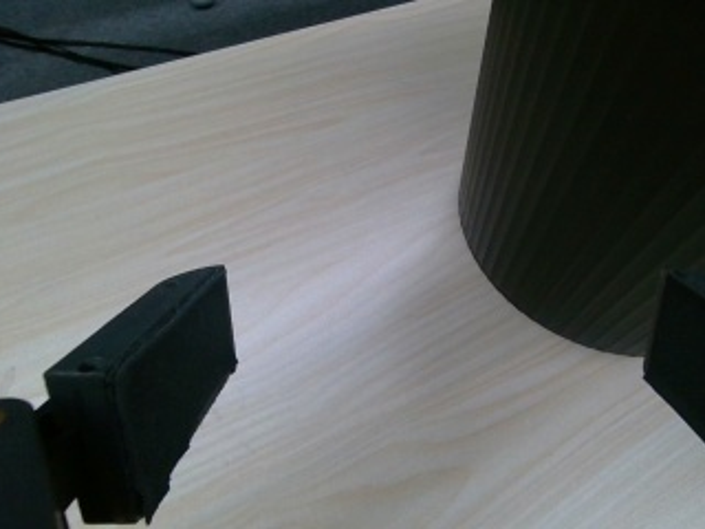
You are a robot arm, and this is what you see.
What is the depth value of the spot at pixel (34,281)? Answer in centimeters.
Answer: 28.8
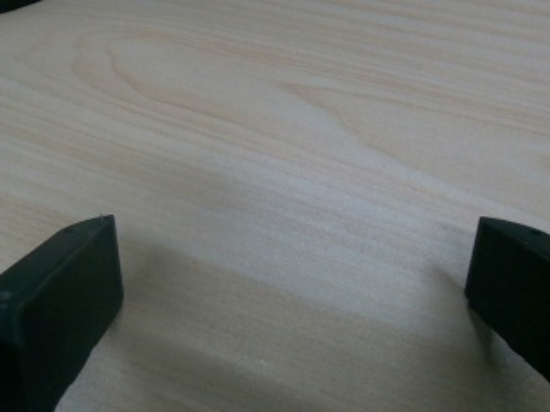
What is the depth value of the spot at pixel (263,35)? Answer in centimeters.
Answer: 14.4
